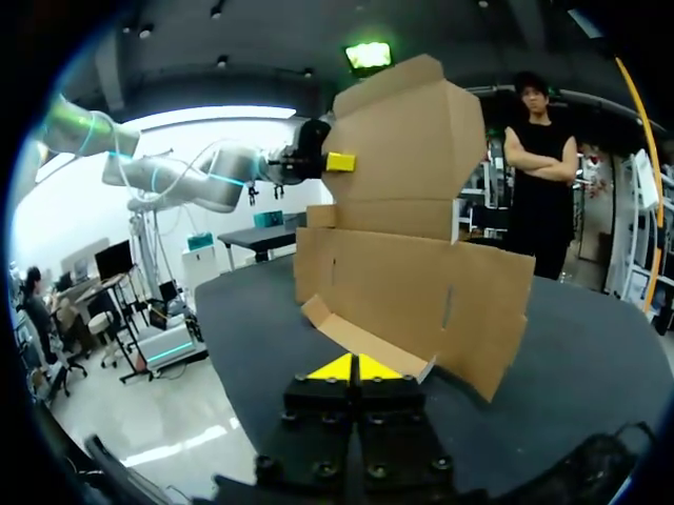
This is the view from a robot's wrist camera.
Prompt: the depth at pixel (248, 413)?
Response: around 18.2 centimetres

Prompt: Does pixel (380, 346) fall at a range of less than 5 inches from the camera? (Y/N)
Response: N

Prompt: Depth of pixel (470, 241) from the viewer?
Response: around 139.6 centimetres

